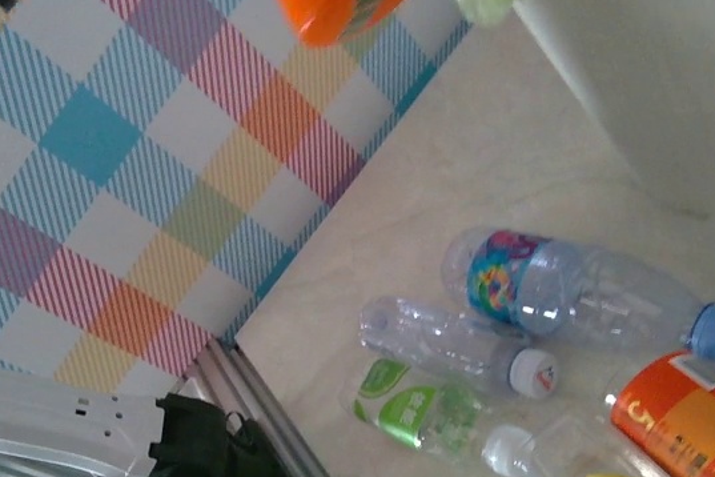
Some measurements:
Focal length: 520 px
Would the left-right distance between the orange-label bottle @ (674, 409) and the white cap @ (535, 367) start shrinking if the orange-label bottle @ (674, 409) rolled toward the right of the picture?
no

If every pixel's x is replaced by image width minus x, does the white cap @ (535, 367) then sit to the right or left of the orange-label bottle @ (674, 409)?
right

